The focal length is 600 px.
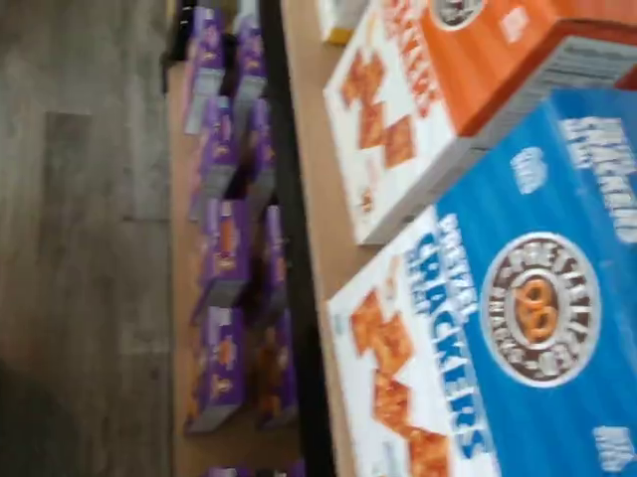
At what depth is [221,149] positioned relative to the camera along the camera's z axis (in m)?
0.97

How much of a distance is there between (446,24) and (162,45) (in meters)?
1.21

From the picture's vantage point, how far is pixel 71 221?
113.1 centimetres

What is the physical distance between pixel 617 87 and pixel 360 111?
16.9cm

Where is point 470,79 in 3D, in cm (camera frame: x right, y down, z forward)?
(7.3, -8.6, 30.7)

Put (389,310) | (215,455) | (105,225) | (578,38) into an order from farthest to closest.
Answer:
(105,225), (215,455), (389,310), (578,38)

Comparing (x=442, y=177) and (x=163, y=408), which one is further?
(x=163, y=408)

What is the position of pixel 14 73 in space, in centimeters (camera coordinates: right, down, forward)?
(-64.0, -36.1, 123.5)

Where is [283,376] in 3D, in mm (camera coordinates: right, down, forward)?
(-65, 188, 890)

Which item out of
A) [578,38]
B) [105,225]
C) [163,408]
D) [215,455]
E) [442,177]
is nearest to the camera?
[578,38]

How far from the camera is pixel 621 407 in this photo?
0.616 ft

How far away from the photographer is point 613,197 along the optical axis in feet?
0.68

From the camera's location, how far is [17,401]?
3.155 ft

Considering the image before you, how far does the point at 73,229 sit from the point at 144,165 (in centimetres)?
20.2

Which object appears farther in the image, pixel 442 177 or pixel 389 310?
pixel 442 177

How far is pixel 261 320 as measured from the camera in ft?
3.41

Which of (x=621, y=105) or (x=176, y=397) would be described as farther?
(x=176, y=397)

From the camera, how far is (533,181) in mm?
228

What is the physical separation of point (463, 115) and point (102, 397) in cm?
88.6

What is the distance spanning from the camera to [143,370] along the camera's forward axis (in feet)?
3.45

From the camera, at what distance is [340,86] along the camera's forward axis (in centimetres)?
45.1

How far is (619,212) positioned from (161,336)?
98.5 cm

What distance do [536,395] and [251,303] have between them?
2.825 feet
